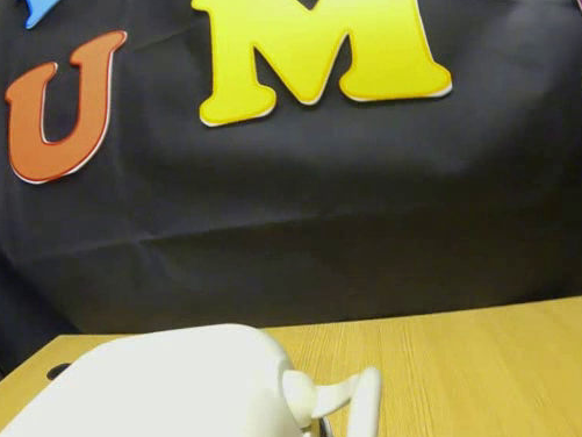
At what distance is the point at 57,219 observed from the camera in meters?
0.559

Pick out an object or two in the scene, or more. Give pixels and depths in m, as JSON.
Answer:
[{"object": "wooden table", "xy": [545, 425], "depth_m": 0.226}]

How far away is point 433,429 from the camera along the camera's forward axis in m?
0.269

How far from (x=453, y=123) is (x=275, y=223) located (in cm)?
27.7

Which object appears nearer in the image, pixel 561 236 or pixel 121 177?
pixel 561 236

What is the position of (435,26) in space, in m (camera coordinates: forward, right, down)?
(0.410, 0.172, -0.308)

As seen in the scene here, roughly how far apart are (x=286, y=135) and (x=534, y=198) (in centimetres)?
34.8

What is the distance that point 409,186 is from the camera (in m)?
0.455

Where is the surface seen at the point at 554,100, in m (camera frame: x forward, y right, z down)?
(0.395, 0.346, -0.212)

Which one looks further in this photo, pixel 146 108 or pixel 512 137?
pixel 146 108

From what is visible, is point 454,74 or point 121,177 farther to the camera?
point 121,177

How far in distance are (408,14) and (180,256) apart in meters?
0.501

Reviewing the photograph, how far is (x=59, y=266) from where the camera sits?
574 mm

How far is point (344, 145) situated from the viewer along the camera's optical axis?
0.460 meters

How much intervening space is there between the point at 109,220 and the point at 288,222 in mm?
291

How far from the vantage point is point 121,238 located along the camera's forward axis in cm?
54.2

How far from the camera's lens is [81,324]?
598 mm

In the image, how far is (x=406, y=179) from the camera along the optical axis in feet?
1.490
